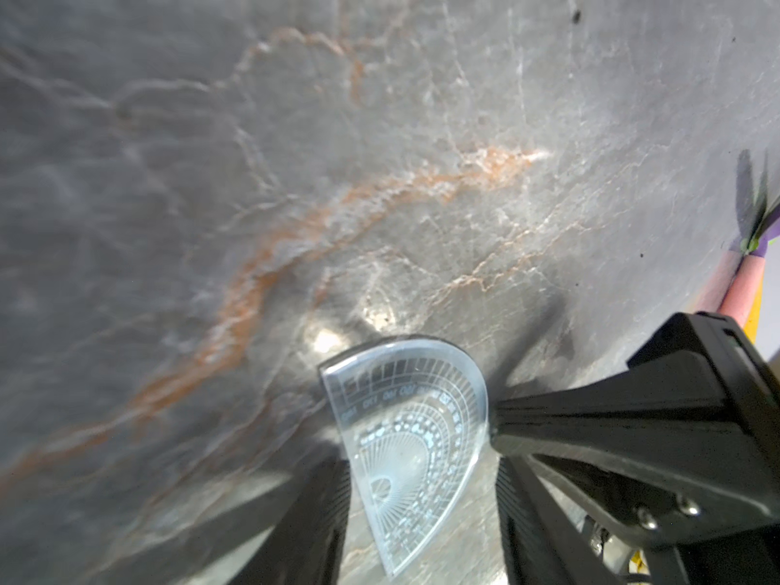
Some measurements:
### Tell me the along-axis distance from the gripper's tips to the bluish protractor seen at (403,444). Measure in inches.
0.6 in

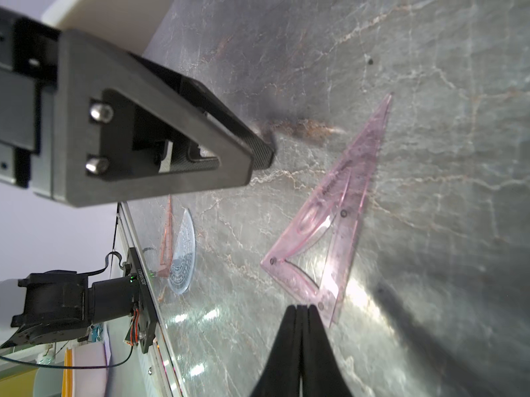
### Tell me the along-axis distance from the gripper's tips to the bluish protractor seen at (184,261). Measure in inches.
5.7 in

